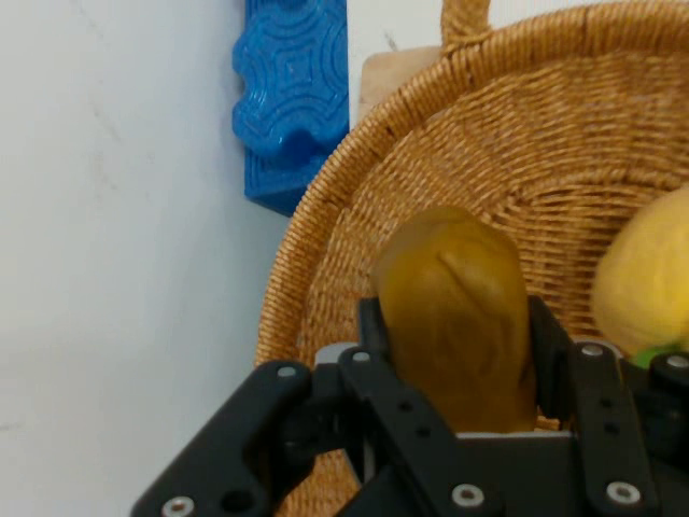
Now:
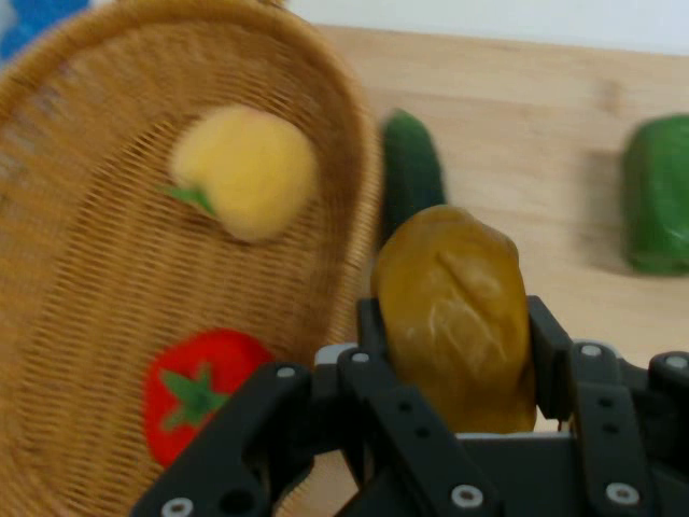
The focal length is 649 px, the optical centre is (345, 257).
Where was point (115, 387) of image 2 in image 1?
out of view
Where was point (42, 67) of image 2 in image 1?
[360, 179]
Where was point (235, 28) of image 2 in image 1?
[634, 62]
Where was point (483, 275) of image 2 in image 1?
moved
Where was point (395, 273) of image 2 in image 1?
moved
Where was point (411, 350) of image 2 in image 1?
moved
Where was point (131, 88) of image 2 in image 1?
[466, 175]
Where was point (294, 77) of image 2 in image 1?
out of view
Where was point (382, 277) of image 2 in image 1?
moved
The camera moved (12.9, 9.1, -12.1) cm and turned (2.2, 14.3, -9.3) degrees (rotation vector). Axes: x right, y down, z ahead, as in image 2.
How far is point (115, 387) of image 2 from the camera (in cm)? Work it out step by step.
Same point in image 1: out of view, so can't triangulate
Depth ≈ 40.3 cm
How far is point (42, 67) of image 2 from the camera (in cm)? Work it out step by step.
Same point in image 1: (360, 179)
Lens distortion: small
Corrected for the turn = (360, 179) rotated by (-2.2, -14.3, 9.3) degrees = (207, 193)
Shift in x = 207 - 42 = 165 px
Pixels from centre = 207 - 345 = -138 px
Depth = (focal length · move right - pixels from centre · move ahead) / shift = (649 · 12.9 - (-138) · (-12.1)) / 165 = (8372.1 - 1669.8) / 165 = 6702.3 / 165 = 40.6 cm
